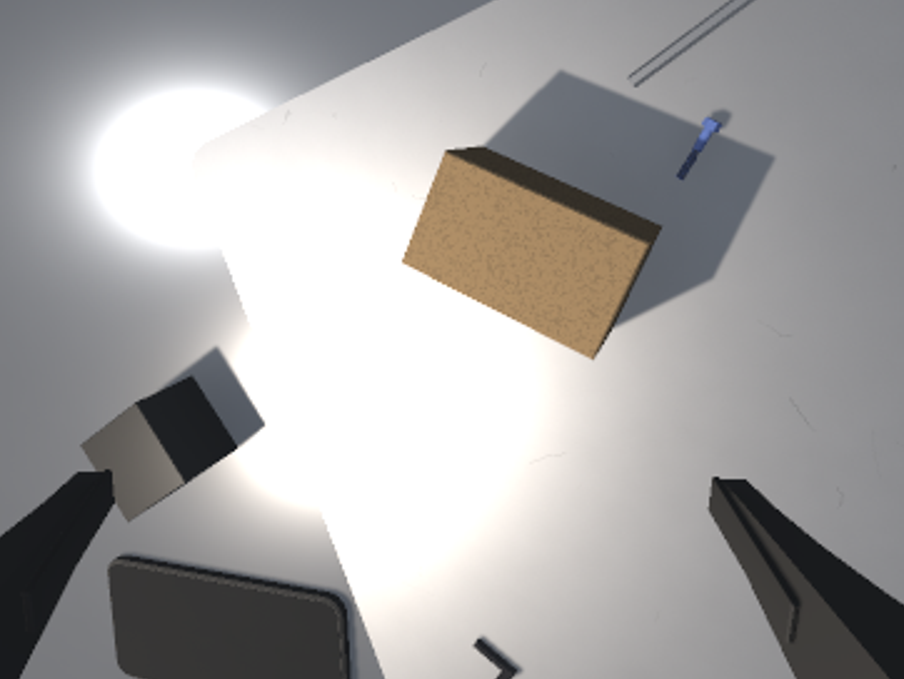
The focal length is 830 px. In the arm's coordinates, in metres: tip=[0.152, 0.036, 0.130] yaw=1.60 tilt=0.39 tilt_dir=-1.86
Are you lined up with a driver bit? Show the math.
Driver bit: pixel (715, 18)
Where the gripper would land: (613, 261)
Error right in the picture ≈ 0.028 m
Error up in the picture ≈ 0.088 m
Picture right, in the arm's axes = (cos(yaw), sin(yaw)) = (cos(1.60), sin(1.60)) = (-0.029, 1.000)
Picture up, in the arm's axes = (-sin(yaw), cos(yaw)) = (-1.000, -0.029)
Move = error right × picture right + error up × picture up = 0.028 × (-0.029, 1.000) + 0.088 × (-1.000, -0.029) = (-0.089, 0.025) m
Goal = tip + move = (0.152, 0.036) + (-0.089, 0.025) = (0.063, 0.061) m
Distance to move = √((-0.089)² + 0.025²) = 0.092 m
Lined up (within 0.02 m)? 0.092 ≥ 0.02, so no
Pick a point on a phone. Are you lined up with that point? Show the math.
Phone: pixel (233, 637)
Where the gripper would land: (613, 261)
Error right in the picture ≈ -0.196 m
Error up in the picture ≈ -0.227 m
Picture right, in the arm's axes = (cos(yaw), sin(yaw)) = (cos(1.60), sin(1.60)) = (-0.029, 1.000)
Picture up, in the arm's axes = (-sin(yaw), cos(yaw)) = (-1.000, -0.029)
Move = error right × picture right + error up × picture up = -0.196 × (-0.029, 1.000) + (-0.227) × (-1.000, -0.029) = (0.233, -0.189) m
Goal = tip + move = (0.152, 0.036) + (0.233, -0.189) = (0.385, -0.153) m
Distance to move = √(0.233² + (-0.189)²) = 0.300 m
Lined up (within 0.02 m)? 0.300 ≥ 0.02, so no
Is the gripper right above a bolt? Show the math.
Bolt: pixel (700, 146)
Where the gripper would land: (613, 261)
Error right in the picture ≈ 0.025 m
Error up in the picture ≈ 0.040 m
Picture right, in the arm's axes = (cos(yaw), sin(yaw)) = (cos(1.60), sin(1.60)) = (-0.029, 1.000)
Picture up, in the arm's axes = (-sin(yaw), cos(yaw)) = (-1.000, -0.029)
Move = error right × picture right + error up × picture up = 0.025 × (-0.029, 1.000) + 0.040 × (-1.000, -0.029) = (-0.041, 0.024) m
Goal = tip + move = (0.152, 0.036) + (-0.041, 0.024) = (0.111, 0.060) m
Distance to move = √((-0.041)² + 0.024²) = 0.048 m
Lined up (within 0.02 m)? 0.048 ≥ 0.02, so no
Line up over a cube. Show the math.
Cube: pixel (158, 445)
Where the gripper would land: (613, 261)
Error right in the picture ≈ -0.209 m
Error up in the picture ≈ -0.107 m
Picture right, in the arm's axes = (cos(yaw), sin(yaw)) = (cos(1.60), sin(1.60)) = (-0.029, 1.000)
Picture up, in the arm's axes = (-sin(yaw), cos(yaw)) = (-1.000, -0.029)
Move = error right × picture right + error up × picture up = -0.209 × (-0.029, 1.000) + (-0.107) × (-1.000, -0.029) = (0.113, -0.206) m
Goal = tip + move = (0.152, 0.036) + (0.113, -0.206) = (0.265, -0.170) m
Distance to move = √(0.113² + (-0.206)²) = 0.235 m
Already lined up (within 0.02 m)? 0.235 ≥ 0.02, so no
